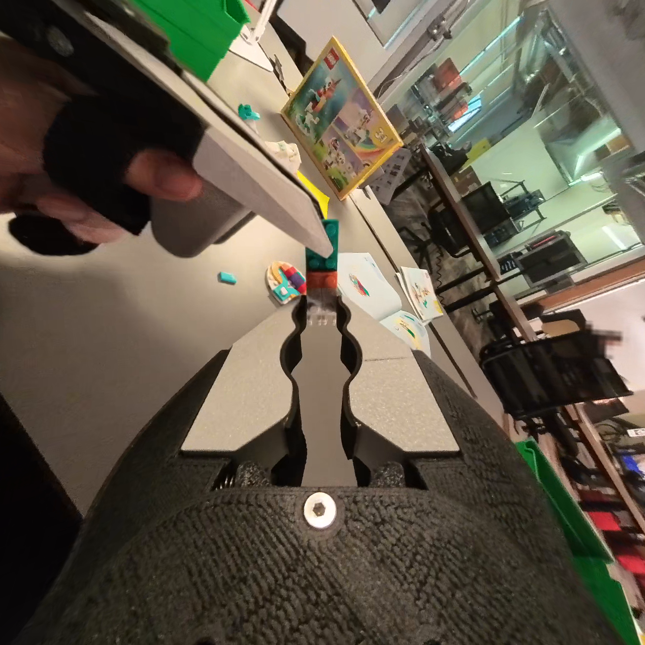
Say whether the teal plate at column 331, row 230 is located less than 0.08 m from the camera that shot this. (yes/no)
=> no
Which is nearer to the camera, would you say: the spot at column 452, row 91 or the spot at column 254, row 51?
=> the spot at column 254, row 51
Hey, which is nearer the camera, the spot at column 509, row 103 or the spot at column 3, row 208?
=> the spot at column 3, row 208
Which one's nearer, the spot at column 538, row 25 or the spot at column 419, row 642?
=> the spot at column 419, row 642
From where this photo was taken, how far away is the spot at column 472, row 334?
=> approx. 3.68 m
What is the distance between the teal plate at column 331, row 230 and the spot at column 452, row 91, measured point to point?
=> approx. 6.71 m
